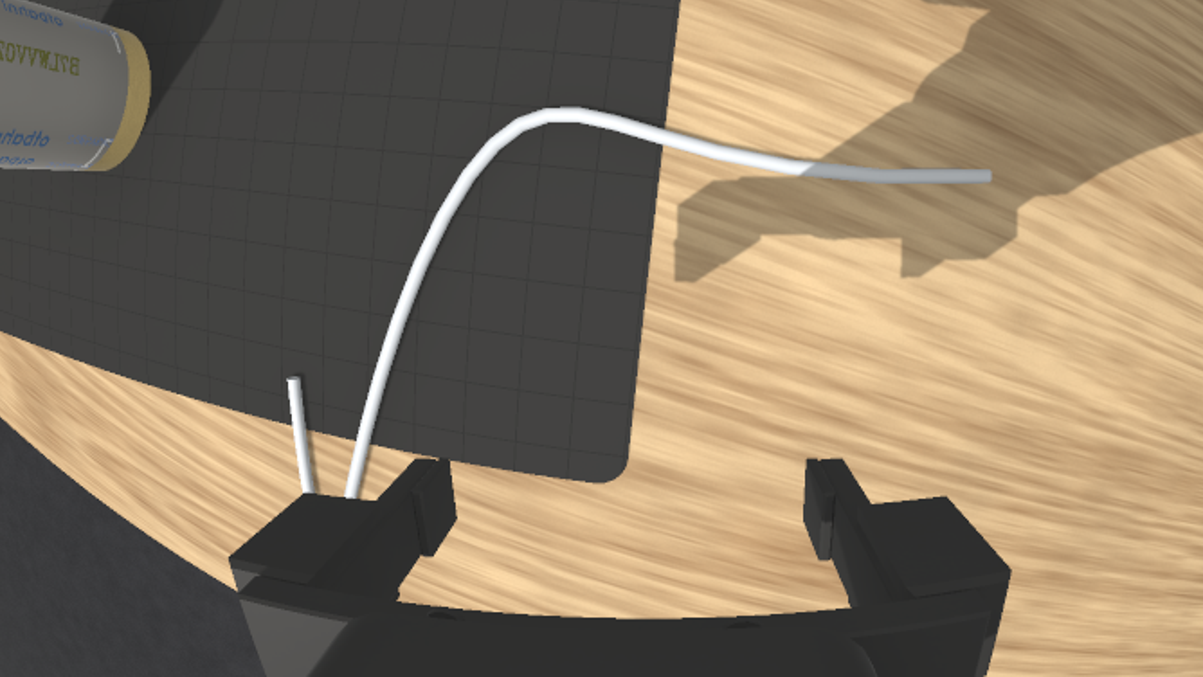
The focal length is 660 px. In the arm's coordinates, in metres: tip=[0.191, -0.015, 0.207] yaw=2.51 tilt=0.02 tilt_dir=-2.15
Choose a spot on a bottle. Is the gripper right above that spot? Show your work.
Bottle: pixel (22, 83)
Going straight down, the gripper lands at: (646, 365)
Offset right in the picture ≈ -0.222 m
Offset up in the picture ≈ 0.107 m
Picture right, in the arm's axes = (cos(yaw), sin(yaw)) = (cos(2.51), sin(2.51)) = (-0.807, 0.590)
Picture up, in the arm's axes = (-sin(yaw), cos(yaw)) = (-0.590, -0.807)
Move = offset right * picture right + offset up * picture up = -0.222 * (-0.807, 0.590) + 0.107 * (-0.590, -0.807) = (0.116, -0.217) m
New position = tip + move = (0.191, -0.015) + (0.116, -0.217) = (0.307, -0.232) m
Distance to move = sqrt(0.116^2 + (-0.217)^2) = 0.246 m
Lined up (within 0.02 m)? 0.246 >= 0.02, so no
